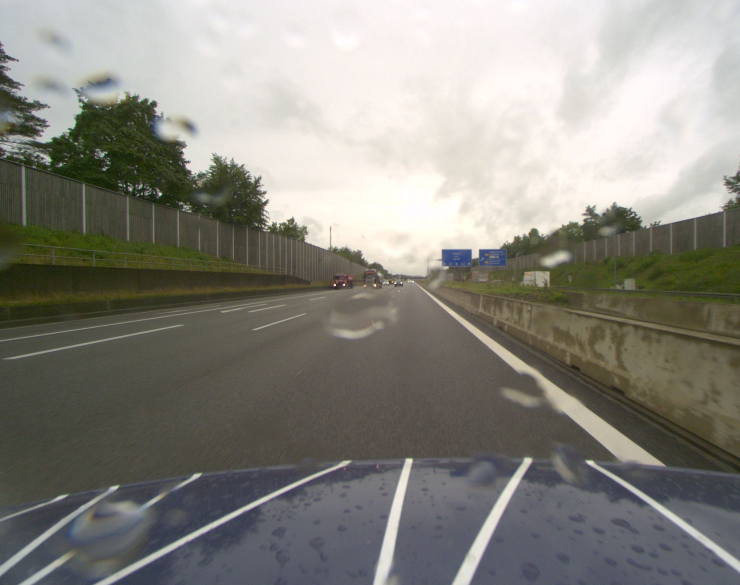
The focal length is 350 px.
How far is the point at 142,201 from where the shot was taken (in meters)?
34.2

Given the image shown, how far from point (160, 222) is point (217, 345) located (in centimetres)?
3150

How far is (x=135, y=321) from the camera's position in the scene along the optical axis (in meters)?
19.1

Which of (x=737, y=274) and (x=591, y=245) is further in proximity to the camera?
(x=591, y=245)

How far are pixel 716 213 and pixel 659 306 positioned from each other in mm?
41790

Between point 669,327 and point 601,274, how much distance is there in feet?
165

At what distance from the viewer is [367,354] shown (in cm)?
809

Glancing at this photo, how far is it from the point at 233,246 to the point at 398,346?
140 ft

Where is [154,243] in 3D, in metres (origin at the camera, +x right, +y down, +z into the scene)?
(-19.46, -4.54, 34.86)

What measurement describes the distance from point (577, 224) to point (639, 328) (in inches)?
3033

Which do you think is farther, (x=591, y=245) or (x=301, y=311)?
(x=591, y=245)

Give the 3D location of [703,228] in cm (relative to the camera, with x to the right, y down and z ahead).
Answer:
(3941, -751, 3712)

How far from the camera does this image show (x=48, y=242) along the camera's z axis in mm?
23799

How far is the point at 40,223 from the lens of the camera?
25.7 metres

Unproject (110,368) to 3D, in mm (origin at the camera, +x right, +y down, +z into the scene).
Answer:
(-5430, 1592, 8267)

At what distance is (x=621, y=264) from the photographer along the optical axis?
155 feet

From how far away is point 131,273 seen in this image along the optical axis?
1009 inches

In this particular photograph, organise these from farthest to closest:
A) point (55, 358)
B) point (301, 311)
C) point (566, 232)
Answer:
point (566, 232)
point (301, 311)
point (55, 358)

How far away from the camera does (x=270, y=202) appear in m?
54.3

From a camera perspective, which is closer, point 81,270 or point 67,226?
point 81,270

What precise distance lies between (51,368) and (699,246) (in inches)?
2171

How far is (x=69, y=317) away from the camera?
20.0 metres

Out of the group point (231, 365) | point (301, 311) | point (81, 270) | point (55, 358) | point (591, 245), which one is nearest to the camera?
point (231, 365)
